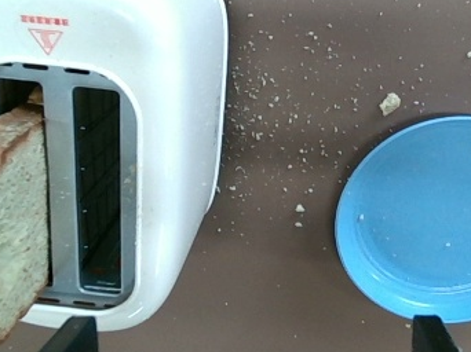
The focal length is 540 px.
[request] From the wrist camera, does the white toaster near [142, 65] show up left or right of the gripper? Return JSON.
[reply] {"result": "left"}
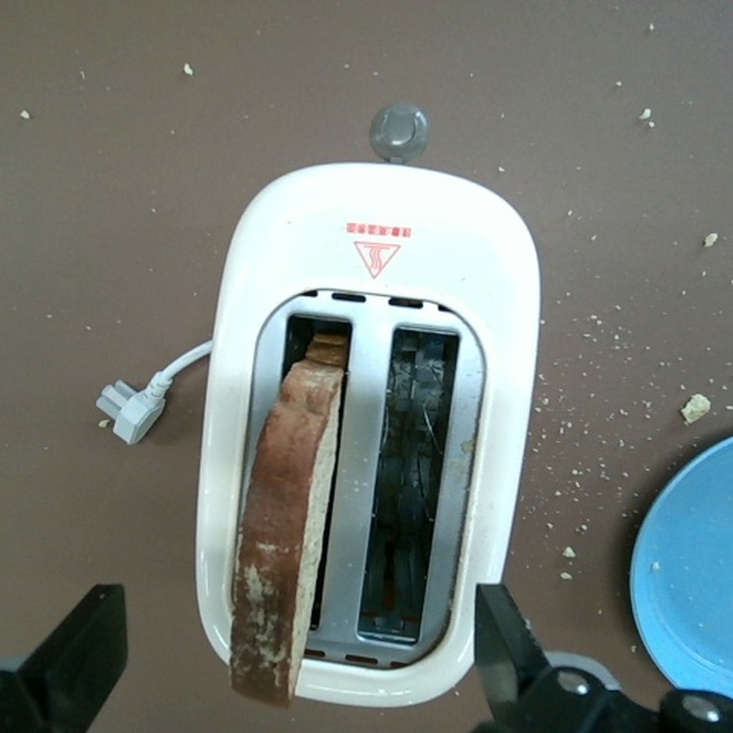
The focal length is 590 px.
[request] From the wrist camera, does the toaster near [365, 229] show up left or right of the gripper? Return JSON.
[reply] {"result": "right"}
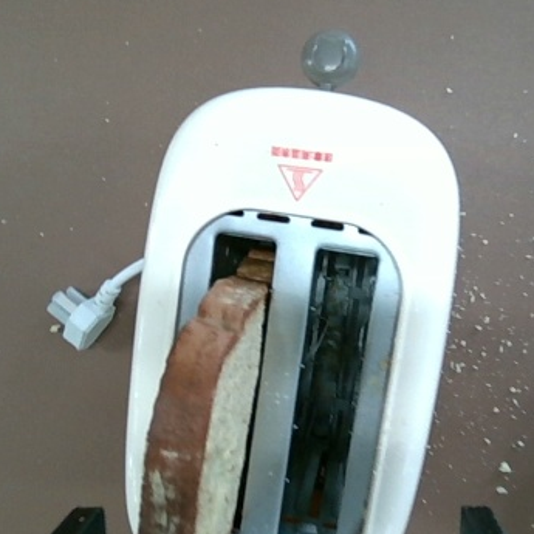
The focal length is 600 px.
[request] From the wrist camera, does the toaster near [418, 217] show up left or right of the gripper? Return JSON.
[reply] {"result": "right"}
